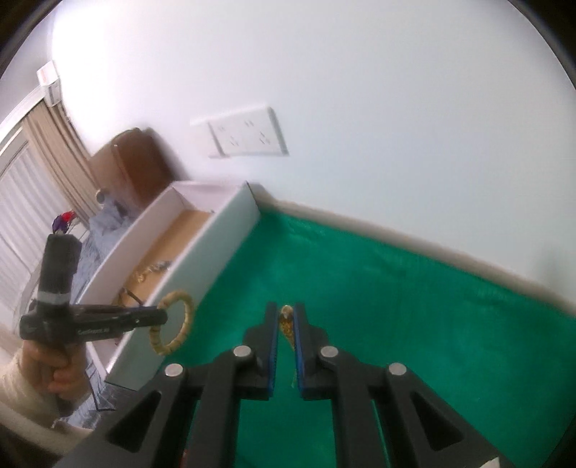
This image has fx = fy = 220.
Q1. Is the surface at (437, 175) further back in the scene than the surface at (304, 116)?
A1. No

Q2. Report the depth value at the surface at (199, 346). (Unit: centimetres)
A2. 34.8

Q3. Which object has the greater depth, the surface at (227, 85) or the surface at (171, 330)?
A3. surface at (171, 330)

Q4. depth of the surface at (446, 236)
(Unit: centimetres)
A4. 28.6

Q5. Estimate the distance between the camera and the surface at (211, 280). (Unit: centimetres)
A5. 43.4

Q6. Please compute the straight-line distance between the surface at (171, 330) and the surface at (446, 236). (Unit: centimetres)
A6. 51.0

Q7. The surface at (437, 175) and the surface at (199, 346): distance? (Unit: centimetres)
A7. 46.4

